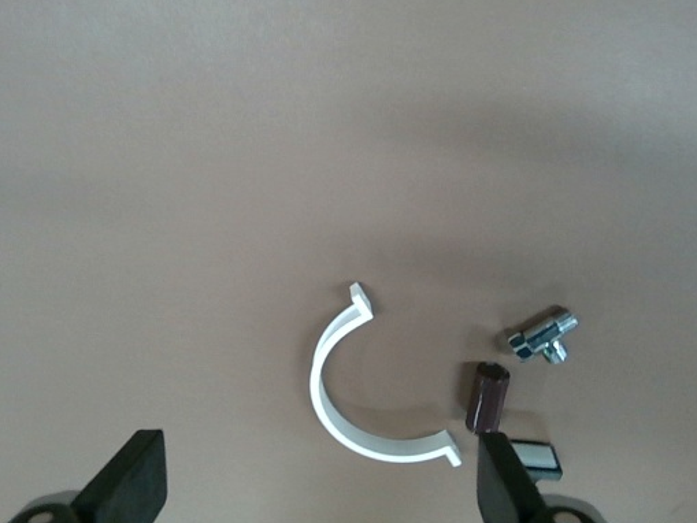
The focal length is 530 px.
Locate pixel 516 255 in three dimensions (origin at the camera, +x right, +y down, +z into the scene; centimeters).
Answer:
(14.0, -0.5, 43.9)

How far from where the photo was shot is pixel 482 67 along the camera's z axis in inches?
15.28

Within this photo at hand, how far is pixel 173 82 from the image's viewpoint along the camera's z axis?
397 mm

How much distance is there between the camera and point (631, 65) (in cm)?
38.5

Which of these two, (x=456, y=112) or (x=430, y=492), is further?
(x=430, y=492)

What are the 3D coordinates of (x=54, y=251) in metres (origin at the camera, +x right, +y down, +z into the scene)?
(-0.248, -0.009, 0.447)

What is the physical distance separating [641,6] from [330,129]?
0.783ft

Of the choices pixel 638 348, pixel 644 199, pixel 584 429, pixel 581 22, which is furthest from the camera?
pixel 584 429

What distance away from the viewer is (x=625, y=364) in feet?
1.554

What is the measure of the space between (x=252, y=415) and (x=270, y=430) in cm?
2.3

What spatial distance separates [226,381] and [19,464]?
239 millimetres

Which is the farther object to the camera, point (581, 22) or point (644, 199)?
point (644, 199)

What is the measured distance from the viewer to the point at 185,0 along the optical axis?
14.83 inches

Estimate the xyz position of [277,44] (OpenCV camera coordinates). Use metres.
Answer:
(-0.052, -0.158, 0.386)

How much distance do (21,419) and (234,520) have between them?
23.2cm

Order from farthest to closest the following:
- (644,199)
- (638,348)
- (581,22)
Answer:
(638,348) > (644,199) > (581,22)

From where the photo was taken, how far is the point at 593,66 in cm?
38.6

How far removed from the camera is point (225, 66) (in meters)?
0.392

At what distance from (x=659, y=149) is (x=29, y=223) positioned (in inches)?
20.05

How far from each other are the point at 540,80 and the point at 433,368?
0.843ft

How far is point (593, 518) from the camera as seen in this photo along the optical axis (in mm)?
110

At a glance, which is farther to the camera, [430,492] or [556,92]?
[430,492]

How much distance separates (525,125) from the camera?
40.2cm
